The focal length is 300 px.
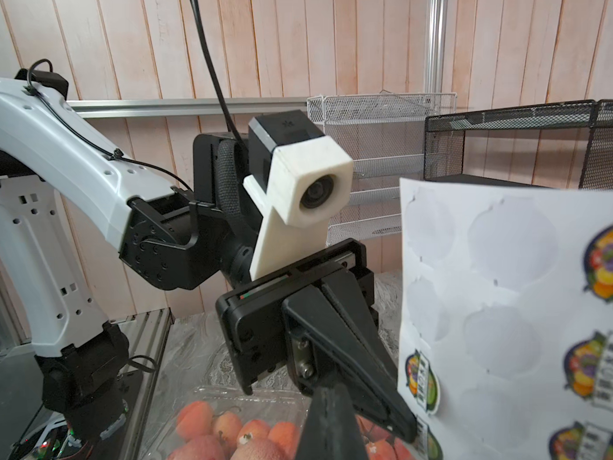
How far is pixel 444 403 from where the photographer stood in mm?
102

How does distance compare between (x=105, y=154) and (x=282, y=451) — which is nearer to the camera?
(x=105, y=154)

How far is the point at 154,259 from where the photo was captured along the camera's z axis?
25.3cm

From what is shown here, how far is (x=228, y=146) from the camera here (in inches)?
8.38

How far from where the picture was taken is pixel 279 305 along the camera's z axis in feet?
0.531

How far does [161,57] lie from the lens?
0.641m

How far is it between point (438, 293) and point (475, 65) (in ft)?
2.445

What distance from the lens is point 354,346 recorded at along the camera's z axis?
139 millimetres

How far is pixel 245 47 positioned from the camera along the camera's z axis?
673mm

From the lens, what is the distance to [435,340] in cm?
9.7

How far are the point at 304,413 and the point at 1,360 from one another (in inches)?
24.99

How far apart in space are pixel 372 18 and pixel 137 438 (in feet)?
2.918

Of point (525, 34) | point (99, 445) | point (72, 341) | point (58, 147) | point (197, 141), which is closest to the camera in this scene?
point (197, 141)

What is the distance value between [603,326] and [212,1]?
78.3 cm

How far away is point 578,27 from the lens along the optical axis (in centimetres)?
44.7

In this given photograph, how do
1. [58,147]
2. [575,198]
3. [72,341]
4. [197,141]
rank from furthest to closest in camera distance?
1. [72,341]
2. [58,147]
3. [197,141]
4. [575,198]

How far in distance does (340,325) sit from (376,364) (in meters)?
0.024

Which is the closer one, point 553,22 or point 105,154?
point 105,154

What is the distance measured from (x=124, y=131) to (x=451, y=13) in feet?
2.592

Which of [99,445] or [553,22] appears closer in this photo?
[99,445]

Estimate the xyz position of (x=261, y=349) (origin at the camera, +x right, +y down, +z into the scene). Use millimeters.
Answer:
(-25, 63, 168)

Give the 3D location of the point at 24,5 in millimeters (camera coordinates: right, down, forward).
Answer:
(-502, -377, 584)

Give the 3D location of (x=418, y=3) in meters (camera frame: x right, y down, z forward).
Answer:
(0.283, -0.525, 0.719)
